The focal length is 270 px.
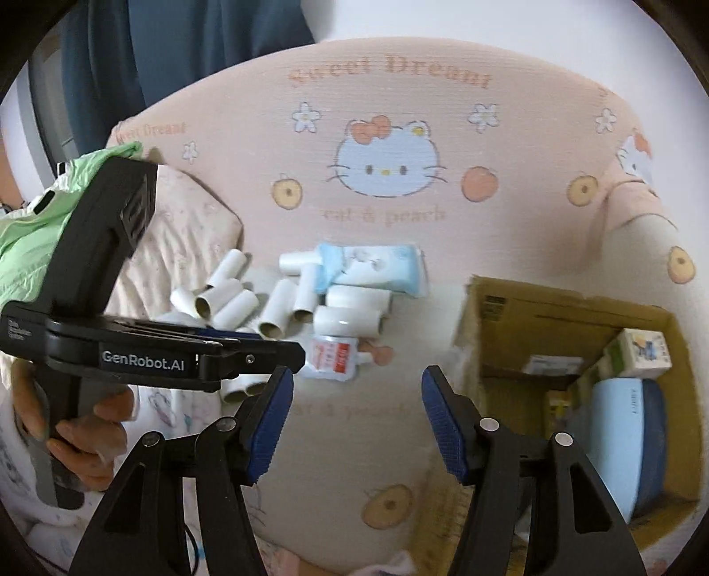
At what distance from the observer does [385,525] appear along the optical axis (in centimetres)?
25.2

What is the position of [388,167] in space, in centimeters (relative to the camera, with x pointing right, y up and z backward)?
(6.0, 23.0, -43.7)

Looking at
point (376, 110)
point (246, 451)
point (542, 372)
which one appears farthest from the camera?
point (376, 110)

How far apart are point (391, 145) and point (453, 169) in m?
0.123

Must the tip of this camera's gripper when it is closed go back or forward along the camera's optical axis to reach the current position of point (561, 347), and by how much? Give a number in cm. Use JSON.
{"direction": "forward", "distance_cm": 11.1}

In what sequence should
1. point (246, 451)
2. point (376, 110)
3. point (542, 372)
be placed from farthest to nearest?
point (376, 110), point (542, 372), point (246, 451)

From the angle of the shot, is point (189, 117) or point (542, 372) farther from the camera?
point (189, 117)

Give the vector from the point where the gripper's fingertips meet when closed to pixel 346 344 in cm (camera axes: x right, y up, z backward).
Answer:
(-1.3, -3.0, -27.2)

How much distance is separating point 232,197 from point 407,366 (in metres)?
0.474

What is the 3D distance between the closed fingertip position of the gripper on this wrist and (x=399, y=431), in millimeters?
262

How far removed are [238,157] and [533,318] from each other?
551mm

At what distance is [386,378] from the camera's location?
15.44 inches

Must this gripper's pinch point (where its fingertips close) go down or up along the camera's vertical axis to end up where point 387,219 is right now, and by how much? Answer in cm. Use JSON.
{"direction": "up", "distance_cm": 18.3}

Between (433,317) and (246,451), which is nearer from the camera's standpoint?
(246,451)

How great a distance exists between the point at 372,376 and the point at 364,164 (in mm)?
352

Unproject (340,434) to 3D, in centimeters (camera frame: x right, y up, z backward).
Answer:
(-1.8, -18.4, -33.8)

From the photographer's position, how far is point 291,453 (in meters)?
0.321

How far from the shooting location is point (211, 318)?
0.415 m

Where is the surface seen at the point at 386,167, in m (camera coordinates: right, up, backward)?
(0.056, 0.231, -0.436)

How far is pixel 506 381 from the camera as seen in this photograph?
0.335 m

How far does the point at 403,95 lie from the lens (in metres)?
0.354

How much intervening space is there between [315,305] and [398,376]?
6.61 inches

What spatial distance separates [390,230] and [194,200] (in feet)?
1.390

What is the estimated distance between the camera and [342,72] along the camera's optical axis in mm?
337

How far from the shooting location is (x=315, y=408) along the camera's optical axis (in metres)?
0.361

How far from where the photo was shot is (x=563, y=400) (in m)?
0.272
